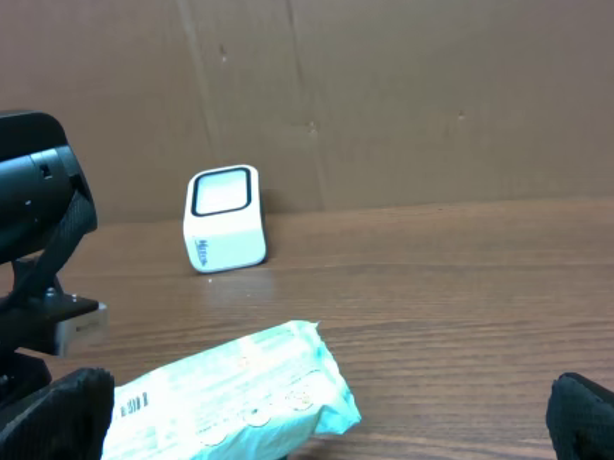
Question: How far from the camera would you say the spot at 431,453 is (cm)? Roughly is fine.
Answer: 28

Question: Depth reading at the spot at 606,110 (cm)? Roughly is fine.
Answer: 52

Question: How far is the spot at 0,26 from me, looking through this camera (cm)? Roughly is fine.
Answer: 66

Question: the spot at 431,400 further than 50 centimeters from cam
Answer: No.

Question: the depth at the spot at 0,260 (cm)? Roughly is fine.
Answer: 22

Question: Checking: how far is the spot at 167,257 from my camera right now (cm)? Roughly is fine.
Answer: 61

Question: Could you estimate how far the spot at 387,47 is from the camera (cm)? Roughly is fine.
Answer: 55

